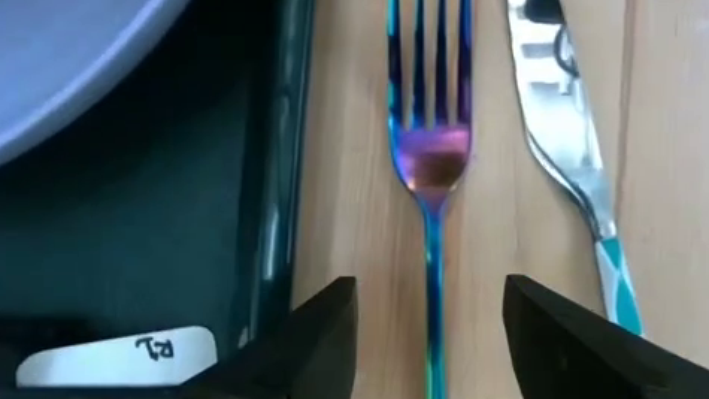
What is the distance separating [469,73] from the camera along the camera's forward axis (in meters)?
0.144

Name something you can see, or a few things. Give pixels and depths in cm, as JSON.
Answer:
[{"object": "white label", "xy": [120, 351], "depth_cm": 13.7}, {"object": "iridescent fork", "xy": [430, 150], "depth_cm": 14.2}, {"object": "teal patterned handle", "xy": [618, 284], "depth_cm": 13.0}]

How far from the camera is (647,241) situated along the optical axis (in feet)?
0.440

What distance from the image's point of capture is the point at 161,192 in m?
0.151

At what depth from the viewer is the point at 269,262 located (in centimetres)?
13.5

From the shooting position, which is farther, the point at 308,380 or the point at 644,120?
the point at 644,120

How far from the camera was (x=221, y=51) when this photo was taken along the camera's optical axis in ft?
0.500

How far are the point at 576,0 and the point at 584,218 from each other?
0.067m

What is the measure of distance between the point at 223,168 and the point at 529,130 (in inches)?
3.64

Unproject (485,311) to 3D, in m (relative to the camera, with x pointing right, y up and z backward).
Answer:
(0.039, -0.033, -0.138)

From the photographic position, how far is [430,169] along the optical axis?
0.142m

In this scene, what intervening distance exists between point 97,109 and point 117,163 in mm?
18

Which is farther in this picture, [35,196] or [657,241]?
[35,196]

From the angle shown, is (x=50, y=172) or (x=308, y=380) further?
(x=50, y=172)

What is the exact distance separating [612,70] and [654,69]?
0.013m

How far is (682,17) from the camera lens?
5.51 inches

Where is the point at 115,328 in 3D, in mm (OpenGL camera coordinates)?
(-71, -38, -147)

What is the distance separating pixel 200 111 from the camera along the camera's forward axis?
5.96 inches
